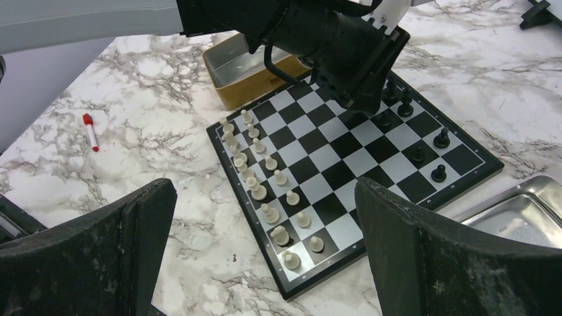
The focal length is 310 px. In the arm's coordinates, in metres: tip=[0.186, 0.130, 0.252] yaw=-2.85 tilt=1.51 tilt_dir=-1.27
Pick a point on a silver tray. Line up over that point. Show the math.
Silver tray: pixel (528, 215)
Where the gripper would land: (329, 290)
Error right in the image ~ 0.212 m
Error up in the image ~ 0.056 m
Image right, in the arm's axes = (cos(yaw), sin(yaw)) = (cos(-2.85), sin(-2.85)) = (-0.958, -0.287)
Image up, in the arm's axes = (-sin(yaw), cos(yaw)) = (0.287, -0.958)
Move = error right * image right + error up * image up = 0.212 * (-0.958, -0.287) + 0.056 * (0.287, -0.958) = (-0.187, -0.114) m
New position = tip + move = (0.186, 0.130) + (-0.187, -0.114) = (-0.001, 0.016) m
Length of the move = sqrt((-0.187)**2 + (-0.114)**2) = 0.219 m
Lined up already (within 0.02 m)? 0.219 >= 0.02, so no
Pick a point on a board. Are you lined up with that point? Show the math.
Board: pixel (330, 144)
Where the gripper would land: (329, 290)
Error right in the image ~ 0.023 m
Error up in the image ~ 0.175 m
Image right, in the arm's axes = (cos(yaw), sin(yaw)) = (cos(-2.85), sin(-2.85)) = (-0.958, -0.287)
Image up, in the arm's axes = (-sin(yaw), cos(yaw)) = (0.287, -0.958)
Move = error right * image right + error up * image up = 0.023 * (-0.958, -0.287) + 0.175 * (0.287, -0.958) = (0.028, -0.174) m
New position = tip + move = (0.186, 0.130) + (0.028, -0.174) = (0.214, -0.044) m
Length of the move = sqrt(0.028**2 + (-0.174)**2) = 0.176 m
Lined up (within 0.02 m)? 0.176 >= 0.02, so no
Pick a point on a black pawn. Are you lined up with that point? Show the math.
Black pawn: pixel (439, 174)
Where the gripper would land: (329, 290)
Error right in the image ~ 0.138 m
Error up in the image ~ 0.106 m
Image right, in the arm's axes = (cos(yaw), sin(yaw)) = (cos(-2.85), sin(-2.85)) = (-0.958, -0.287)
Image up, in the arm's axes = (-sin(yaw), cos(yaw)) = (0.287, -0.958)
Move = error right * image right + error up * image up = 0.138 * (-0.958, -0.287) + 0.106 * (0.287, -0.958) = (-0.102, -0.141) m
New position = tip + move = (0.186, 0.130) + (-0.102, -0.141) = (0.084, -0.011) m
Length of the move = sqrt((-0.102)**2 + (-0.141)**2) = 0.174 m
Lined up (within 0.02 m)? 0.174 >= 0.02, so no
